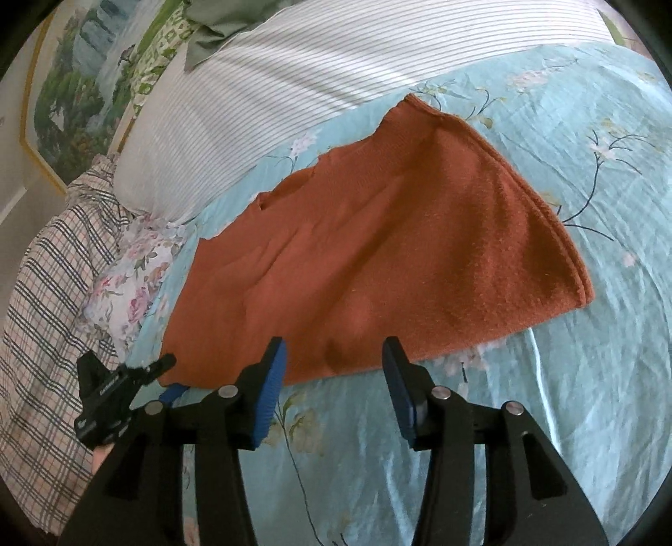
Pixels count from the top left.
the surface at (321, 500) further from lens than the surface at (142, 275)
Return a boolean.

False

i need the depth for the white striped pillow at (294, 76)
Report lengths in m.

0.344

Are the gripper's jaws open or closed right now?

Open

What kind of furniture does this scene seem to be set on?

A bed

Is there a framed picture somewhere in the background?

Yes, at the upper left

